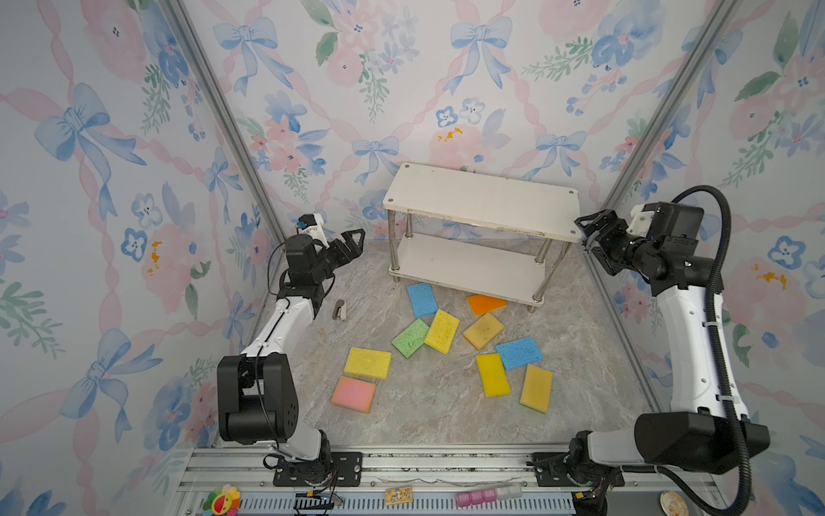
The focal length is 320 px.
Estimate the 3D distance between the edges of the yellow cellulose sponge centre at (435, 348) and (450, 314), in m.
0.119
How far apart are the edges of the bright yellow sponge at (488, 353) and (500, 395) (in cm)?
11.5
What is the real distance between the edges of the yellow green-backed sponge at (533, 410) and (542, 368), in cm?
12.0
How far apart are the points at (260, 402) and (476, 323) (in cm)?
67.0
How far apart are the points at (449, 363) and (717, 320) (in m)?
0.614
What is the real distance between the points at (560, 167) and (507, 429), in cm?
80.2
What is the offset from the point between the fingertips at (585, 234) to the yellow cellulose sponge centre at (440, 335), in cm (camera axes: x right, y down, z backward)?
-31.8, 27.1, -22.0
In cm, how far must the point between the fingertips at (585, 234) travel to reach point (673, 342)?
33.0
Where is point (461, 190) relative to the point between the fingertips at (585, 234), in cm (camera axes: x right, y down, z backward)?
-26.6, -13.8, -14.0
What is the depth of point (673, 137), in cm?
86.5
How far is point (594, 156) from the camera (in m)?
0.999
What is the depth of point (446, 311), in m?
1.021
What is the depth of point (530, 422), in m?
0.826
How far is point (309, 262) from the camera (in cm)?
67.2
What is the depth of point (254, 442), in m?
0.459
